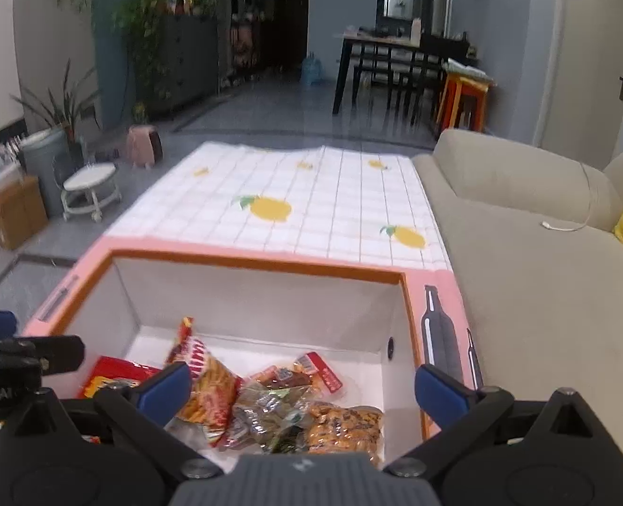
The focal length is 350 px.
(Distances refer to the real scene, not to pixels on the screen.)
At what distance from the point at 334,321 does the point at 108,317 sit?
0.776 ft

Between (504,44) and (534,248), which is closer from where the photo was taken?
(534,248)

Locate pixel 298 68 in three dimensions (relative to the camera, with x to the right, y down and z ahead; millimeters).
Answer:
(-199, -2961, 5150)

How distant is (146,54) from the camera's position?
232.6 centimetres

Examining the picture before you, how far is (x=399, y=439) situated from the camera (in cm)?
24.5

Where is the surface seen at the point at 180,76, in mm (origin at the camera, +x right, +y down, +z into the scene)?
(-1158, -1612, 2762)

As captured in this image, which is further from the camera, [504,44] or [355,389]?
[504,44]

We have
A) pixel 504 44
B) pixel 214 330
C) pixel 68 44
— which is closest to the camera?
pixel 214 330

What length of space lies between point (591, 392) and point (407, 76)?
3595 mm

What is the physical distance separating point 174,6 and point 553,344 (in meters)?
3.445

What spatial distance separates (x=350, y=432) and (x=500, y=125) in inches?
100.76

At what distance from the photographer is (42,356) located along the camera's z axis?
4.61 inches

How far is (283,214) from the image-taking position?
0.621 meters

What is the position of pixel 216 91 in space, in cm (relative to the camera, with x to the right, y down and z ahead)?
(-108.0, -189.5, 373.0)

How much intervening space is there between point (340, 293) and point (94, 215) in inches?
56.56

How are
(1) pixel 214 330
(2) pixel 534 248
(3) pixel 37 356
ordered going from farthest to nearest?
(2) pixel 534 248, (1) pixel 214 330, (3) pixel 37 356

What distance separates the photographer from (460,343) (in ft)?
1.286

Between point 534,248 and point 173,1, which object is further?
point 173,1

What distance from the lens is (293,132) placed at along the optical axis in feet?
8.271

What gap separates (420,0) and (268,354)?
212.36 inches

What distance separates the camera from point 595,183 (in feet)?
2.612

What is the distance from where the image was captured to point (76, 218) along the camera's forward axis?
4.589 feet

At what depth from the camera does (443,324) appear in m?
0.413
